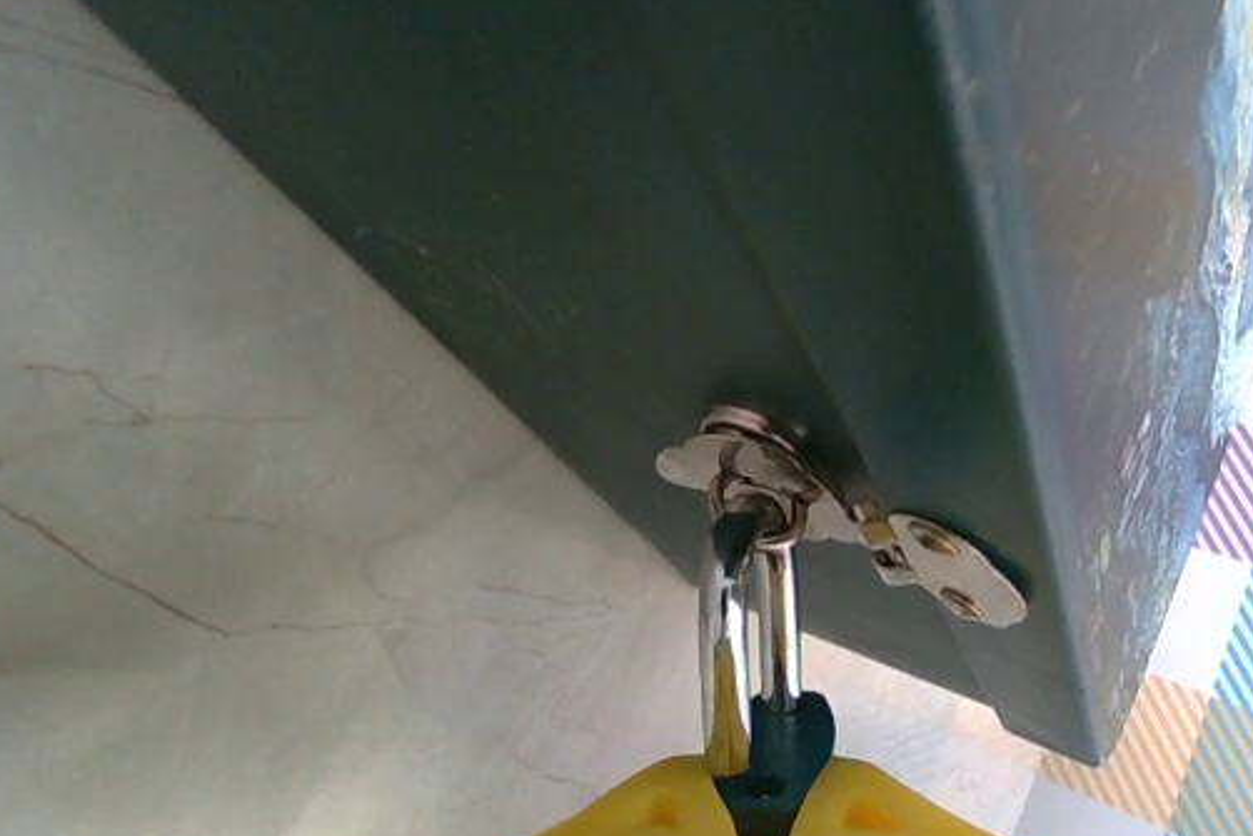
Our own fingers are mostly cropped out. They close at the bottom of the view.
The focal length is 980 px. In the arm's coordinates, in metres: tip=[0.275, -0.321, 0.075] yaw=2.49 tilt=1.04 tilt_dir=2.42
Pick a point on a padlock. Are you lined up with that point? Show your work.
Padlock: pixel (787, 739)
Where the gripper would land if lowered vertically: (365, 634)
Error right in the picture ≈ 0.001 m
Error up in the picture ≈ 0.011 m, ignoring height (the point only appears below the landing spot because of the viewpoint)
Picture right, in the arm's axes = (cos(yaw), sin(yaw)) = (cos(2.49), sin(2.49)) = (-0.795, 0.606)
Picture up, in the arm's axes = (-sin(yaw), cos(yaw)) = (-0.606, -0.795)
Move = error right × picture right + error up × picture up = 0.001 × (-0.795, 0.606) + 0.011 × (-0.606, -0.795) = (-0.007, -0.008) m
New position = tip + move = (0.275, -0.321) + (-0.007, -0.008) = (0.268, -0.329) m
Distance to move = √((-0.007)² + (-0.008)²) = 0.011 m
Lined up (within 0.02 m)? 0.011 < 0.02, so yes
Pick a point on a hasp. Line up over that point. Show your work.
Hasp: pixel (852, 517)
Where the gripper would land if lowered vertically: (365, 634)
Error right in the picture ≈ 0.015 m
Error up in the picture ≈ 0.027 m
Picture right, in the arm's axes = (cos(yaw), sin(yaw)) = (cos(2.49), sin(2.49)) = (-0.795, 0.606)
Picture up, in the arm's axes = (-sin(yaw), cos(yaw)) = (-0.606, -0.795)
Move = error right × picture right + error up × picture up = 0.015 × (-0.795, 0.606) + 0.027 × (-0.606, -0.795) = (-0.028, -0.012) m
New position = tip + move = (0.275, -0.321) + (-0.028, -0.012) = (0.247, -0.333) m
Distance to move = √((-0.028)² + (-0.012)²) = 0.030 m
Lined up to begin with (within 0.02 m)? 0.030 ≥ 0.02, so no
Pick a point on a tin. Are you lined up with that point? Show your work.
Tin: pixel (722, 150)
Where the gripper would land if lowered vertically: (365, 634)
Error right in the picture ≈ -0.009 m, ignoring height (the point only appears right of the landing spot because of the viewpoint)
Error up in the picture ≈ 0.065 m
Picture right, in the arm's axes = (cos(yaw), sin(yaw)) = (cos(2.49), sin(2.49)) = (-0.795, 0.606)
Picture up, in the arm's axes = (-sin(yaw), cos(yaw)) = (-0.606, -0.795)
Move = error right × picture right + error up × picture up = -0.009 × (-0.795, 0.606) + 0.065 × (-0.606, -0.795) = (-0.032, -0.057) m
New position = tip + move = (0.275, -0.321) + (-0.032, -0.057) = (0.243, -0.378) m
Distance to move = √((-0.032)² + (-0.057)²) = 0.065 m
Lined up (within 0.02 m)? 0.065 ≥ 0.02, so no
